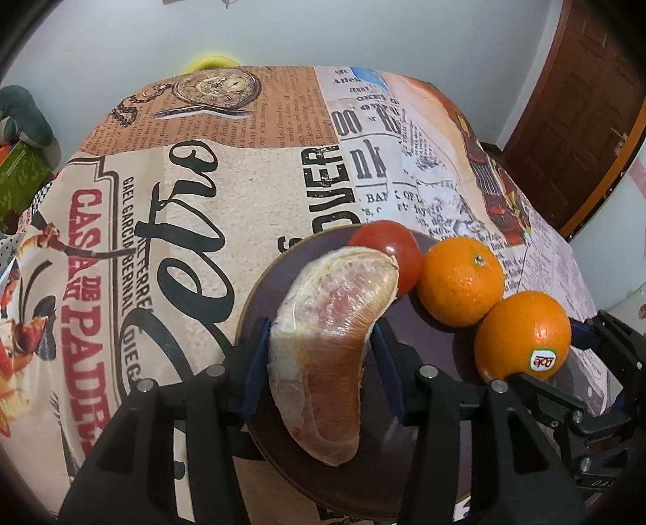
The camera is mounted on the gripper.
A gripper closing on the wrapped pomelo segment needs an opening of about 4.2 cm.
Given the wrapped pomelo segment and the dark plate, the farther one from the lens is the dark plate.
